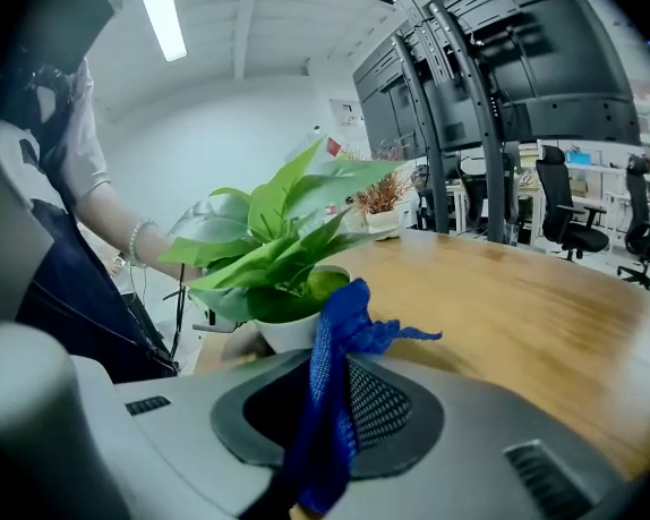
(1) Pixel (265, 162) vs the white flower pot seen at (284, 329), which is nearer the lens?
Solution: the white flower pot seen at (284, 329)
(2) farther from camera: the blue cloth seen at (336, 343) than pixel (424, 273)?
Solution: no
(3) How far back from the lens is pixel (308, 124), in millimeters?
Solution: 1588 mm
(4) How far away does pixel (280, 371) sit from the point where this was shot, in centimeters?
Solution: 7.5 cm
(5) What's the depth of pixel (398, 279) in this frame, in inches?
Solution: 10.7 in
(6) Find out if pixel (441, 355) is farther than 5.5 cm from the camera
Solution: yes
